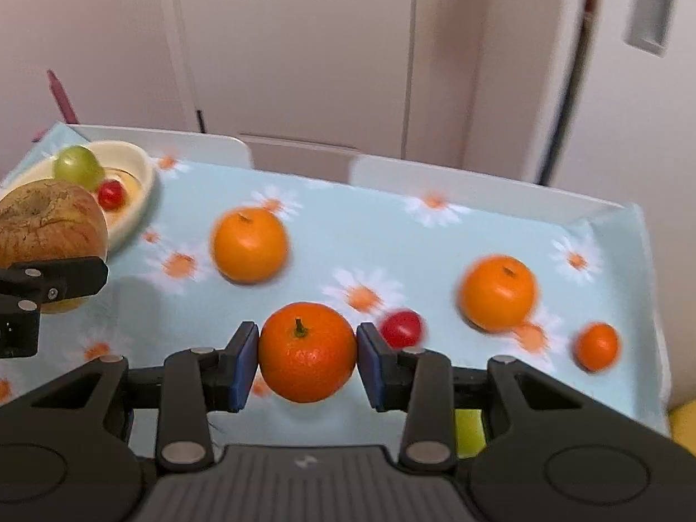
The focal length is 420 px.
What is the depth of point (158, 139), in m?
0.438
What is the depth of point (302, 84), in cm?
128.4
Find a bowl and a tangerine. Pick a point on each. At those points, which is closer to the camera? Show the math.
Bowl: at (140, 172), depth ≈ 41.0 cm
Tangerine: at (307, 351), depth ≈ 12.5 cm
Depths: 12.5 < 41.0
Closer: tangerine
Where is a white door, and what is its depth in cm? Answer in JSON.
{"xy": [299, 19], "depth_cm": 112.8}
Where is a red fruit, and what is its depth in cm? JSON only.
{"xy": [402, 329], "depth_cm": 25.9}
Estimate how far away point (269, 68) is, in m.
1.281
